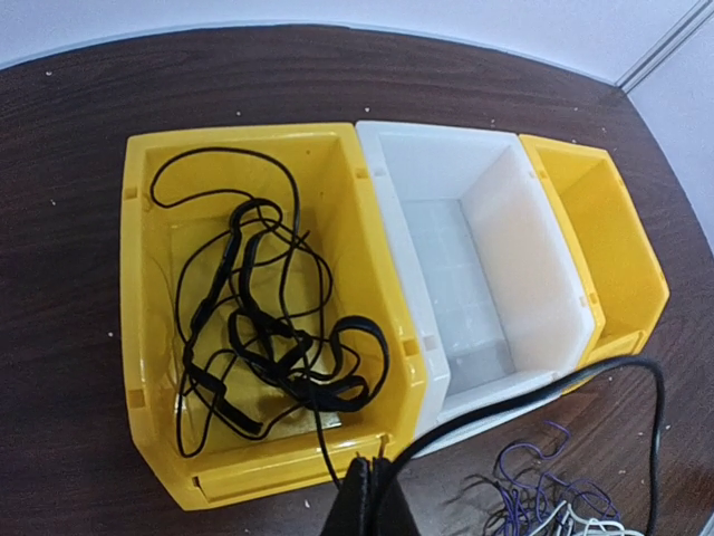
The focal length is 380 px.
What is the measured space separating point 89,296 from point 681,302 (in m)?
0.62

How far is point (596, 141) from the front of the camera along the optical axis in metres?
0.43

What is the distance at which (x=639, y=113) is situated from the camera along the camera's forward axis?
23.18 inches

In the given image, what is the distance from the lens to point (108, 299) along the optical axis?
193mm

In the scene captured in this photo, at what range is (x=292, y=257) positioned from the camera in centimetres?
23.8

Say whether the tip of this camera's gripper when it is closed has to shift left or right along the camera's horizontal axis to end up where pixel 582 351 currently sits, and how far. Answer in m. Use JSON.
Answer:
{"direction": "right", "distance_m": 0.135}

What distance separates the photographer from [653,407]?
0.984ft

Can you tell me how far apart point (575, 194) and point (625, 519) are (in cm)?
31.5

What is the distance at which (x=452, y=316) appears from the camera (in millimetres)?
259

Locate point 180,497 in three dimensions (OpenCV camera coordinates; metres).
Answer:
(-0.085, 0.099, 0.137)

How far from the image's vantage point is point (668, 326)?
35.1cm

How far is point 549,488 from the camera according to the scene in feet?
0.77

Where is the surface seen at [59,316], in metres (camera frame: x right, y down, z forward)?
(-0.190, 0.023, 0.179)

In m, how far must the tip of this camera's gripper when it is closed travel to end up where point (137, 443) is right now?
0.09

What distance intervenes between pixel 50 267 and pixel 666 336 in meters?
0.59

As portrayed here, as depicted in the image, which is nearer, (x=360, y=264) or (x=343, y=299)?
(x=360, y=264)

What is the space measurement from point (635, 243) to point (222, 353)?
0.32 m

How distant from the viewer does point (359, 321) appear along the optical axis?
0.585ft

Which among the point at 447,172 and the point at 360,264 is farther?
the point at 447,172

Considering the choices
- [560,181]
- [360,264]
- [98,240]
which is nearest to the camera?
[360,264]

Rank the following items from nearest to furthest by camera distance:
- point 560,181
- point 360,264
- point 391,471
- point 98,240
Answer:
point 391,471 → point 360,264 → point 98,240 → point 560,181

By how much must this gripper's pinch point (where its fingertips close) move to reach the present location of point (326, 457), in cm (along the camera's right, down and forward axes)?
(-2.0, 2.9, 6.8)

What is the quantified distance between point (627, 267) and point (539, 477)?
0.620 ft

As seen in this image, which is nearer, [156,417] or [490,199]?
[156,417]

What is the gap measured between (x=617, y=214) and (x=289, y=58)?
0.33 metres

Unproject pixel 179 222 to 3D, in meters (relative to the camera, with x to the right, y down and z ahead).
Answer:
(-0.120, -0.036, 0.218)

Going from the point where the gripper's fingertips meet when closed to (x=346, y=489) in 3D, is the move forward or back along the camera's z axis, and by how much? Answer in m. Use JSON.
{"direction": "back", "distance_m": 0.019}
